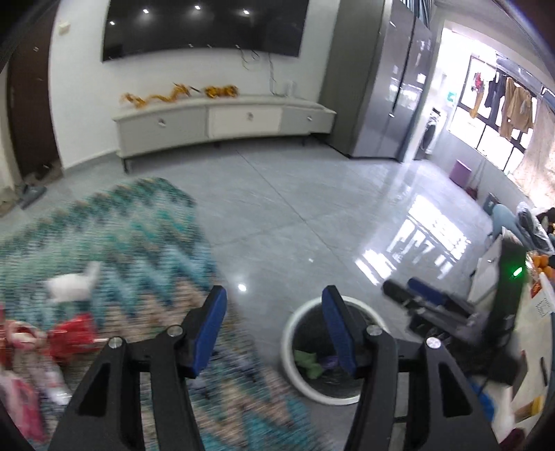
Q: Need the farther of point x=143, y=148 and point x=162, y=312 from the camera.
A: point x=143, y=148
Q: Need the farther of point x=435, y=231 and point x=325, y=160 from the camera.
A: point x=325, y=160
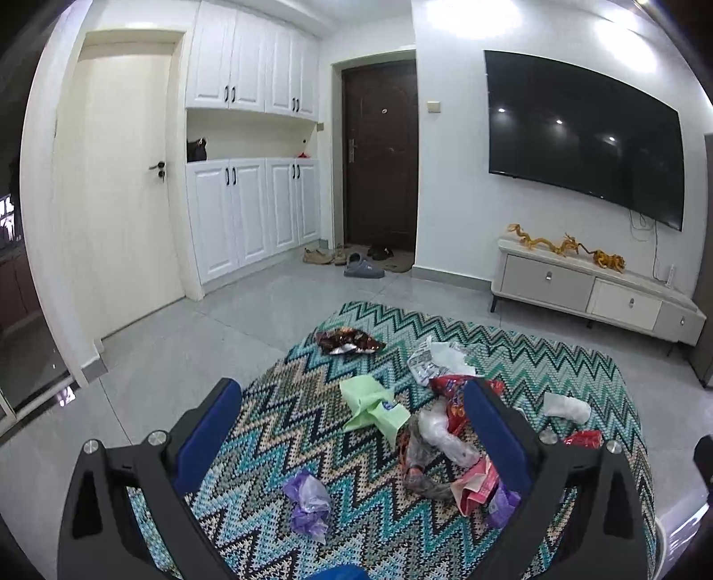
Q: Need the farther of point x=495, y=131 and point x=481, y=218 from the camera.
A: point x=481, y=218
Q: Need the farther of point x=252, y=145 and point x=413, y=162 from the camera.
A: point x=413, y=162
